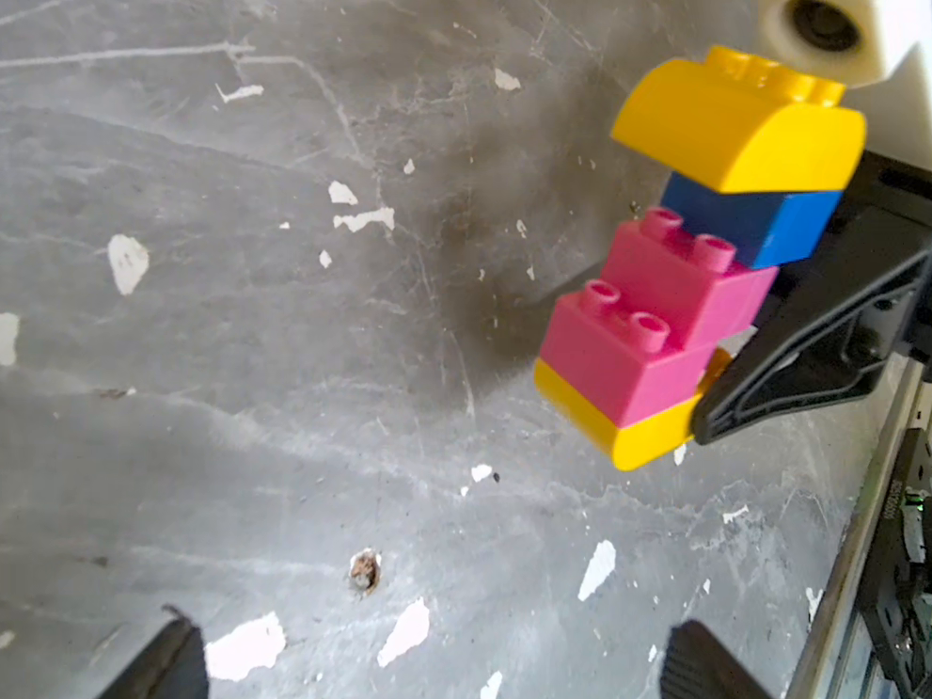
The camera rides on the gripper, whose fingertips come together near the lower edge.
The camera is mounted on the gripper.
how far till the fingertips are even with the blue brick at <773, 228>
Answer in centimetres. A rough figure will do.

Approximately 8 cm

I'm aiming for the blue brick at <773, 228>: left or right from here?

Right

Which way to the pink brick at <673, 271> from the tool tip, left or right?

Right

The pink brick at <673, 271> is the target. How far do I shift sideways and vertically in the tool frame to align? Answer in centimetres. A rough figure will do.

Right by 6 cm / up by 2 cm

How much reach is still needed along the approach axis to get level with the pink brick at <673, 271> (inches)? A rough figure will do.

Approximately 3 in

